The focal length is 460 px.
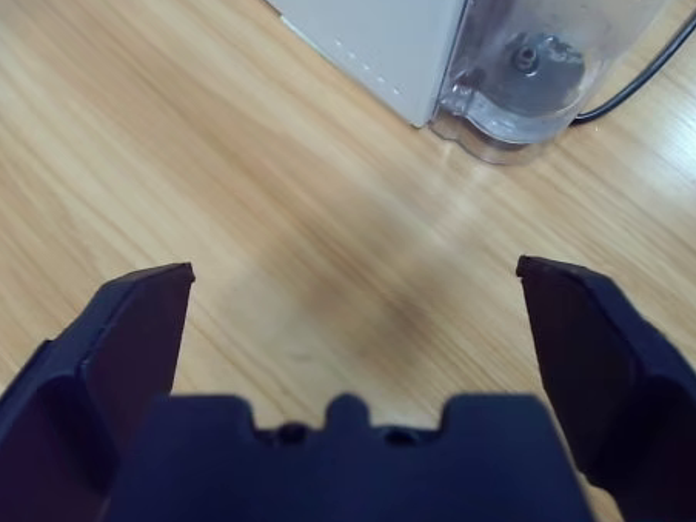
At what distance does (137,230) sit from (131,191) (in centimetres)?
2.6

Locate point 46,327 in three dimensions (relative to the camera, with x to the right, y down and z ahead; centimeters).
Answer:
(-17.2, 3.8, 25.7)

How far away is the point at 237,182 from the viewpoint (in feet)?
0.931

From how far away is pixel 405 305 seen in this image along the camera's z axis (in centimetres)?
26.2

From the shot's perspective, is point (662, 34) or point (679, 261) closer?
point (679, 261)

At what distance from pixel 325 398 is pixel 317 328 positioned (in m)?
0.039

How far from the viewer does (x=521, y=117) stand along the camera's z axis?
247 millimetres

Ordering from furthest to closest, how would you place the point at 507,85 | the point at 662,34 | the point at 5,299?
the point at 662,34, the point at 5,299, the point at 507,85

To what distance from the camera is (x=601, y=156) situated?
0.290 m

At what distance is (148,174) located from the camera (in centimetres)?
28.5

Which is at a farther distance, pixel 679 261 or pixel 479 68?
pixel 679 261

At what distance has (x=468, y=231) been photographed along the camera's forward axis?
27.5 centimetres

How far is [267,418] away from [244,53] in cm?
23.4

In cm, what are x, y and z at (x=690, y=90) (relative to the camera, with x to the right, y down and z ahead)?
(22.4, -11.1, 30.3)

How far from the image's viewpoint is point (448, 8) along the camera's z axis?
20.5cm

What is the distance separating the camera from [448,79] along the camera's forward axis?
25.0cm

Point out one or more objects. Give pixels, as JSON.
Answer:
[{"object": "clear water tank", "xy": [612, 5]}]

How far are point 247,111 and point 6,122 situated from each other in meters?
0.154
